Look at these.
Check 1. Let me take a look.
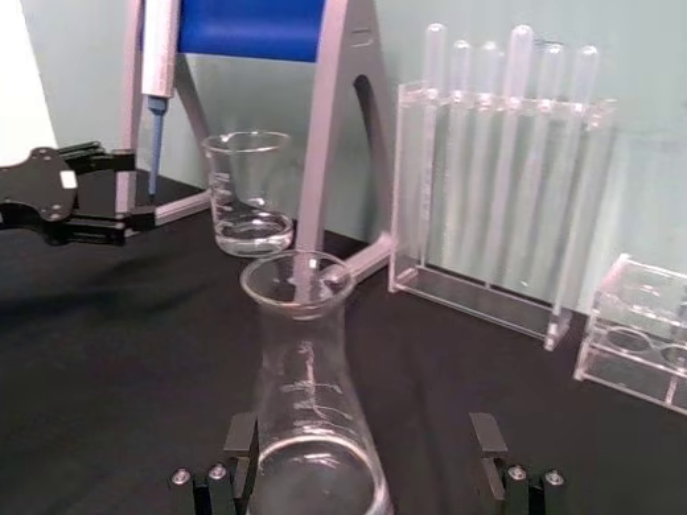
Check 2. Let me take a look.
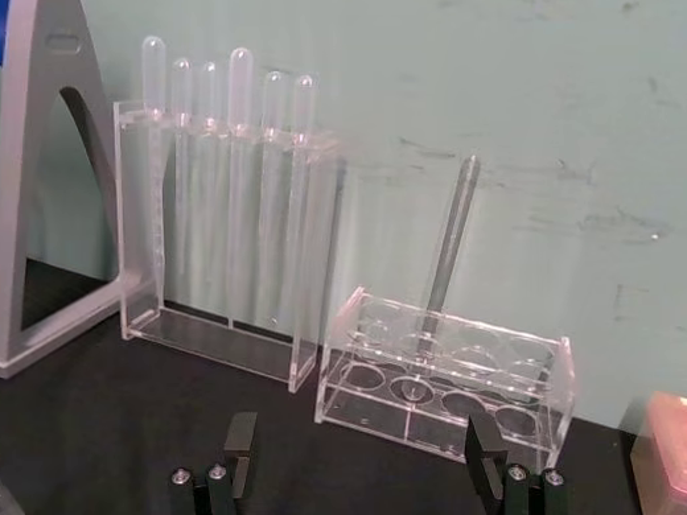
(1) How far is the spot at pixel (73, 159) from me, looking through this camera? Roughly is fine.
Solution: Approximately 0.47m.
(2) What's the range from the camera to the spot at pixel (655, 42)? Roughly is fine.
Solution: The spot at pixel (655, 42) sits about 0.30m away.
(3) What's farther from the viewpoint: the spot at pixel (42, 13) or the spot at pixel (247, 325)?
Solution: I'd go with the spot at pixel (247, 325).
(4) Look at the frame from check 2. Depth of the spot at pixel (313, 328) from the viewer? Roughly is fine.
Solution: 0.41m, roughly.
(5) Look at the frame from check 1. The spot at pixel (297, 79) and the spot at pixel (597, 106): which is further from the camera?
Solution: Farther: the spot at pixel (297, 79)
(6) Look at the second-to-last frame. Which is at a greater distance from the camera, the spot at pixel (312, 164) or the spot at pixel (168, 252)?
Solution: The spot at pixel (168, 252) is more distant.
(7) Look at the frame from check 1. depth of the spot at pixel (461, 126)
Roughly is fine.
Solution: It's roughly 0.45m from the lens.
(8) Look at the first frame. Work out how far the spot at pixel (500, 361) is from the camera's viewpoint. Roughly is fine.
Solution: It's 0.40m away.
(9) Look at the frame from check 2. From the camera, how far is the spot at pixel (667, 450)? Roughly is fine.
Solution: I'd say 0.30m.
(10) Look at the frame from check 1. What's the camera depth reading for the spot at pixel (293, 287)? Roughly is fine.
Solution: About 0.23m from the camera.
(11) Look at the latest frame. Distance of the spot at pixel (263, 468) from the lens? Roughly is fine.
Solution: Estimated at 0.31m.
